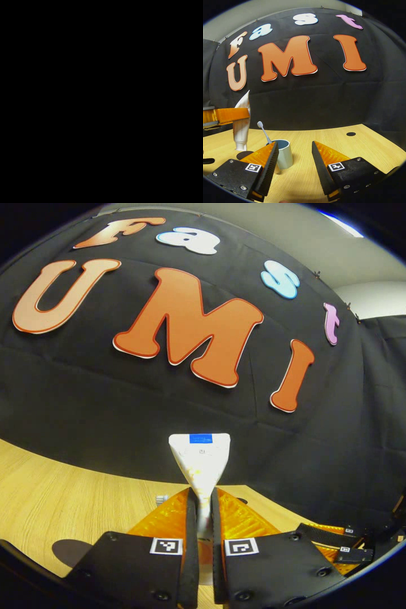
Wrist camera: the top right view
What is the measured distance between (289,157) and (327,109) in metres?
0.390

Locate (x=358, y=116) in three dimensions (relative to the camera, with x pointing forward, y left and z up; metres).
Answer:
(0.502, -0.348, -0.107)

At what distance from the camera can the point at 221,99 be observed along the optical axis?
0.608 m

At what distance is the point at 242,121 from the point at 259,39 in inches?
29.79

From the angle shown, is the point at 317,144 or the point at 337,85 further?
the point at 337,85

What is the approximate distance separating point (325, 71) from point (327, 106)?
231 millimetres

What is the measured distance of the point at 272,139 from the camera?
16.96 inches

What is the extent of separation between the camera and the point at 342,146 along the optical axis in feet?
0.962

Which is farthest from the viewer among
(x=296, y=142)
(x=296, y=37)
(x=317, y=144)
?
(x=296, y=37)

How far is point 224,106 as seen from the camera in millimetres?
625

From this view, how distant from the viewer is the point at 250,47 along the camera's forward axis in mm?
503

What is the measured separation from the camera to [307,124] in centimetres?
56.7

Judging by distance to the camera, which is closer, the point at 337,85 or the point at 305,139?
the point at 305,139

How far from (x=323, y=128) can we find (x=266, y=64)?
60.9 centimetres

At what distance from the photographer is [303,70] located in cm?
49.4

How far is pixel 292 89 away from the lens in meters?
0.533

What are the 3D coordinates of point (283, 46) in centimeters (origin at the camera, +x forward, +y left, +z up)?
(47.4, 12.0, 40.2)

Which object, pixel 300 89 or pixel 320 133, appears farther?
pixel 300 89

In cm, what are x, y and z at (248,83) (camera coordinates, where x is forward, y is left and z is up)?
(56.7, 40.7, 15.8)

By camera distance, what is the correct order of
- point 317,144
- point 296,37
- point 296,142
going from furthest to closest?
1. point 296,37
2. point 296,142
3. point 317,144

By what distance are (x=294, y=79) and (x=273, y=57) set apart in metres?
0.227

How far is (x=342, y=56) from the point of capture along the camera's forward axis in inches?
17.29

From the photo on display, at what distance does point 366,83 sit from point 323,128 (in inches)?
16.67
